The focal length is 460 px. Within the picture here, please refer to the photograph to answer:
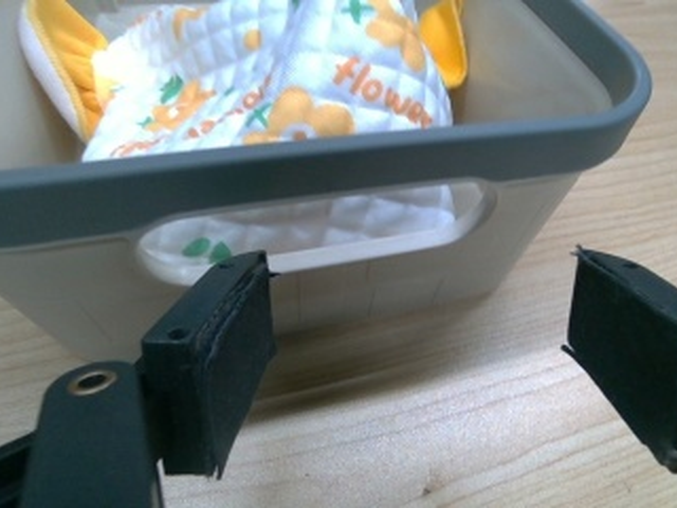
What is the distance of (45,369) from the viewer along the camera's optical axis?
0.510ft

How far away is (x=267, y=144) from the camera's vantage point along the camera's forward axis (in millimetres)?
89

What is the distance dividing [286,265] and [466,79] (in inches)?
5.54

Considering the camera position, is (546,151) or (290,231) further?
(290,231)

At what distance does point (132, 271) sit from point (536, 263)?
155 mm

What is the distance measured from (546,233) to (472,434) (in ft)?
0.33

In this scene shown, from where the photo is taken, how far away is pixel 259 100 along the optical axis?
0.13m

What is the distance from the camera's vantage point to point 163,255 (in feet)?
0.40

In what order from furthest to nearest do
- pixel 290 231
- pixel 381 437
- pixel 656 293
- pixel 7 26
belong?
pixel 7 26 > pixel 381 437 > pixel 290 231 > pixel 656 293

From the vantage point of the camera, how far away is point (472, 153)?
0.324 ft

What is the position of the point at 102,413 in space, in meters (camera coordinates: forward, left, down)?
(0.061, 0.030, 0.020)

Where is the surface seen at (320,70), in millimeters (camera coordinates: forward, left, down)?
(118, 4, -47)

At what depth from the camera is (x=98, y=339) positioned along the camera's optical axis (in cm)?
14.2

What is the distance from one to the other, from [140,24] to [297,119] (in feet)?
0.45

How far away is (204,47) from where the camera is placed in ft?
0.55

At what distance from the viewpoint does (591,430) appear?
148 millimetres

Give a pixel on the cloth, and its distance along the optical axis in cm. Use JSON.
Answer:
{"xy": [286, 85], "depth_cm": 11.9}

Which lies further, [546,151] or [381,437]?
[381,437]
